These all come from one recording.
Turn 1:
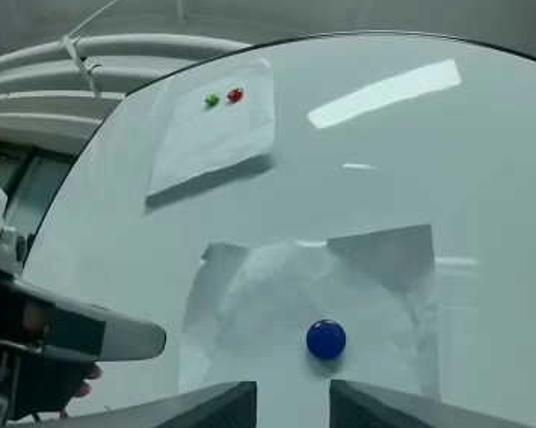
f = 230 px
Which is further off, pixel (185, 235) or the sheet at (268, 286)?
Pixel (185, 235).
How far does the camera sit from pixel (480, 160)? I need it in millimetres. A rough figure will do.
179 mm.
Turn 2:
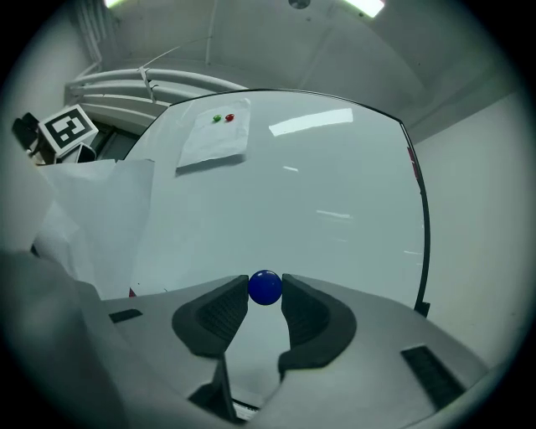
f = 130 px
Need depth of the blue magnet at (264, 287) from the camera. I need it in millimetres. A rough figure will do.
99 mm.
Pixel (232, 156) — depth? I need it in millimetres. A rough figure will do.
278 mm.
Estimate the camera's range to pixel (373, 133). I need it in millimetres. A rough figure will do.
262 mm.
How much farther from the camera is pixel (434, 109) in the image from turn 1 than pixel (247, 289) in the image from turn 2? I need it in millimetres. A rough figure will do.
136 mm.
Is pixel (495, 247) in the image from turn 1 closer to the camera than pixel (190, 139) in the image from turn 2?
Yes.
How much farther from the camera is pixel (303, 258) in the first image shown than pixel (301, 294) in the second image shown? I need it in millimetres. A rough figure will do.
115 mm.
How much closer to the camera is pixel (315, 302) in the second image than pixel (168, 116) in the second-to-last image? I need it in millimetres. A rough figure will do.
406 mm.
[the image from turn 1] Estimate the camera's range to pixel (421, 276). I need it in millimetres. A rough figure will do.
139 mm.
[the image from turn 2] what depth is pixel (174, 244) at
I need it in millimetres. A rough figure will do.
223 mm.
